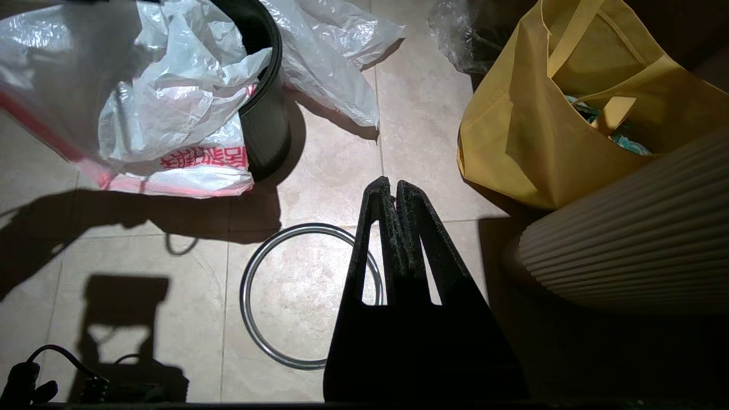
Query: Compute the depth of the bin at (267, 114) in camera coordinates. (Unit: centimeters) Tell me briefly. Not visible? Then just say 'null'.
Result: I'd estimate 54.6 cm.
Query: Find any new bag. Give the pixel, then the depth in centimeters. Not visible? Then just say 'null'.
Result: (171, 114), 41.5 cm
